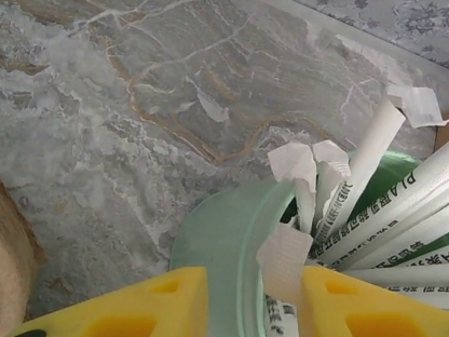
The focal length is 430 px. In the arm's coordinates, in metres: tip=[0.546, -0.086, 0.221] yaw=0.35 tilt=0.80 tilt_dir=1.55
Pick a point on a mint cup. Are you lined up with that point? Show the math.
Mint cup: pixel (234, 326)
Spot straight below the gripper: (144, 268)
Gap right in the picture: about 0.016 m
Gap up in the picture: about -0.017 m
Picture right, in the arm's axes = (cos(yaw), sin(yaw)) = (cos(0.35), sin(0.35)) = (0.939, 0.343)
Picture up, in the arm's axes = (-sin(yaw), cos(yaw)) = (-0.343, 0.939)
Move = gap right * picture right + gap up * picture up = 0.016 * (0.939, 0.343) + (-0.017) * (-0.343, 0.939) = (0.021, -0.010) m
Goal = tip + move = (0.546, -0.086) + (0.021, -0.010) = (0.567, -0.096) m
Length of the move = sqrt(0.021^2 + (-0.010)^2) = 0.023 m
Lined up (within 0.02 m)? 0.023 >= 0.02, so no
